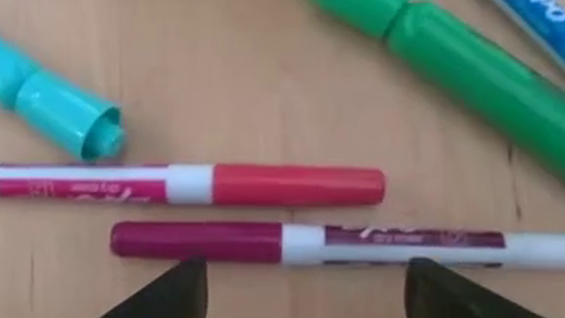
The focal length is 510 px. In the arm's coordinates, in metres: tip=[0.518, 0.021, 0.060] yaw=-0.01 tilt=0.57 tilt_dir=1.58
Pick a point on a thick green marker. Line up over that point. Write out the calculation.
Thick green marker: at (510, 98)
Spot straight below the gripper: (292, 301)
Gap right in the picture ≈ 0.061 m
Gap up in the picture ≈ 0.056 m
Picture right, in the arm's axes = (cos(yaw), sin(yaw)) = (cos(-0.01), sin(-0.01)) = (1.000, -0.010)
Picture up, in the arm's axes = (-sin(yaw), cos(yaw)) = (0.010, 1.000)
Move = gap right · picture right + gap up · picture up = 0.061 · (1.000, -0.010) + 0.056 · (0.010, 1.000) = (0.062, 0.055) m
Target = tip + move = (0.518, 0.021) + (0.062, 0.055) = (0.580, 0.076) m
Distance to move = √(0.062² + 0.055²) = 0.083 m
Lined up already (within 0.02 m)? 0.083 ≥ 0.02, so no
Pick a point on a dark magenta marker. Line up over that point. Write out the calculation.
Dark magenta marker: at (359, 246)
Spot straight below the gripper: (292, 301)
Gap right in the picture ≈ 0.019 m
Gap up in the picture ≈ 0.014 m
Picture right, in the arm's axes = (cos(yaw), sin(yaw)) = (cos(-0.01), sin(-0.01)) = (1.000, -0.010)
Picture up, in the arm's axes = (-sin(yaw), cos(yaw)) = (0.010, 1.000)
Move = gap right · picture right + gap up · picture up = 0.019 · (1.000, -0.010) + 0.014 · (0.010, 1.000) = (0.019, 0.014) m
Target = tip + move = (0.518, 0.021) + (0.019, 0.014) = (0.537, 0.035) m
Distance to move = √(0.019² + 0.014²) = 0.024 m
Lined up already (within 0.02 m)? 0.024 ≥ 0.02, so no
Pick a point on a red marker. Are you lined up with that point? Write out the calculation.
Red marker: at (139, 181)
Spot straight below the gripper: (292, 301)
Gap right in the picture ≈ -0.043 m
Gap up in the picture ≈ 0.032 m
Picture right, in the arm's axes = (cos(yaw), sin(yaw)) = (cos(-0.01), sin(-0.01)) = (1.000, -0.010)
Picture up, in the arm's axes = (-sin(yaw), cos(yaw)) = (0.010, 1.000)
Move = gap right · picture right + gap up · picture up = -0.043 · (1.000, -0.010) + 0.032 · (0.010, 1.000) = (-0.043, 0.032) m
Target = tip + move = (0.518, 0.021) + (-0.043, 0.032) = (0.475, 0.053) m
Distance to move = √((-0.043)² + 0.032²) = 0.054 m
Lined up (within 0.02 m)? 0.054 ≥ 0.02, so no
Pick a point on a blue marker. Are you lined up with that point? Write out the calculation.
Blue marker: at (556, 33)
Spot straight below the gripper: (292, 301)
Gap right in the picture ≈ 0.076 m
Gap up in the picture ≈ 0.075 m
Picture right, in the arm's axes = (cos(yaw), sin(yaw)) = (cos(-0.01), sin(-0.01)) = (1.000, -0.010)
Picture up, in the arm's axes = (-sin(yaw), cos(yaw)) = (0.010, 1.000)
Move = gap right · picture right + gap up · picture up = 0.076 · (1.000, -0.010) + 0.075 · (0.010, 1.000) = (0.077, 0.074) m
Target = tip + move = (0.518, 0.021) + (0.077, 0.074) = (0.595, 0.095) m
Distance to move = √(0.077² + 0.074²) = 0.107 m
Lined up (within 0.02 m)? 0.107 ≥ 0.02, so no
